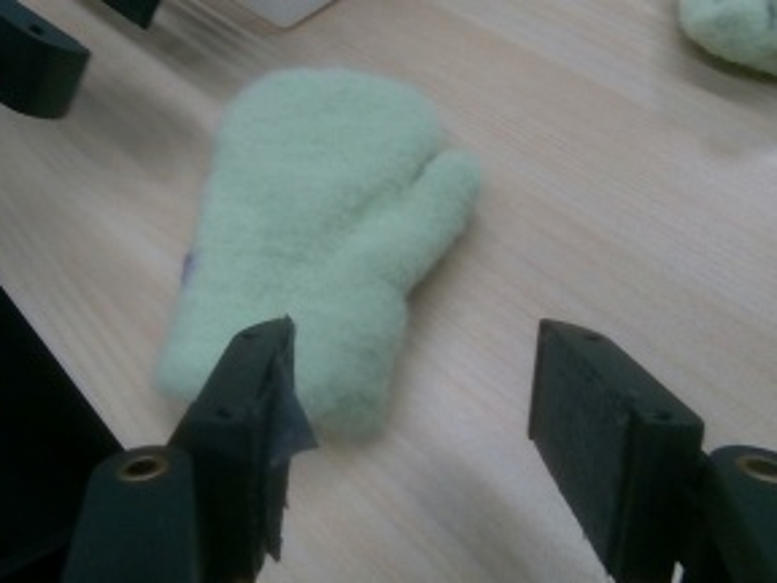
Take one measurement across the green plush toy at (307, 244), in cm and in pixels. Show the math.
Real span ~ 6.2 cm
Opposite edges: (202, 216), (424, 275)
Apparent span = sqrt((424 - 202)**2 + (275 - 216)**2) = 230 px
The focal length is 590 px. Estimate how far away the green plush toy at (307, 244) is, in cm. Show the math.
Distance from the camera = focal length * real span / apparent span = 590 * 6.2 / 230 = 15.9 cm
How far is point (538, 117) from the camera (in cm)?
19.6
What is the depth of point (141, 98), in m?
0.223
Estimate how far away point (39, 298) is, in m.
0.179
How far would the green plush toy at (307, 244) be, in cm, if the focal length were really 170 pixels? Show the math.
Distance from the camera = focal length * real span / apparent span = 170 * 6.2 / 230 = 4.6 cm
